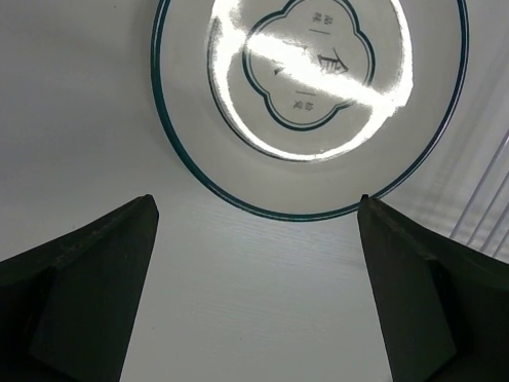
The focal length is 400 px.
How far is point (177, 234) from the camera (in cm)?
24.2
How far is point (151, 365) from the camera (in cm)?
27.0
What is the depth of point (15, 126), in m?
0.200
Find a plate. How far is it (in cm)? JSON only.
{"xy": [309, 40], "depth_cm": 22.2}
